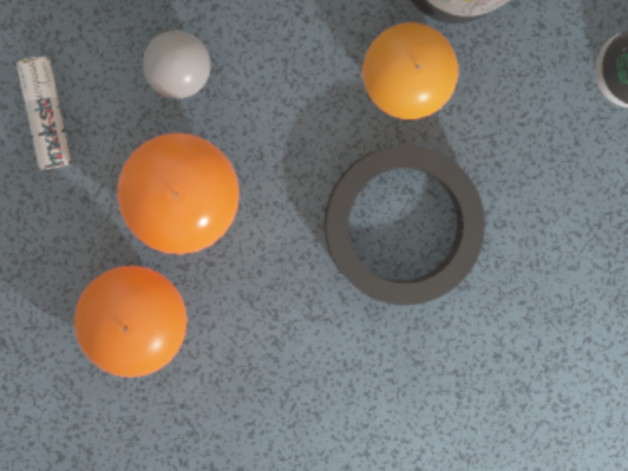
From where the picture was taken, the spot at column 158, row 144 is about 28.2 inches away.
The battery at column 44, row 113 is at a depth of 29.3 inches.
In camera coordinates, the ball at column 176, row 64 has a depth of 28.6 inches.
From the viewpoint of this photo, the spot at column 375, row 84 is 28.9 inches away.
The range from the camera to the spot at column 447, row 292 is 30.1 inches.
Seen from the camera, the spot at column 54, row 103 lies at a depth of 29.4 inches.
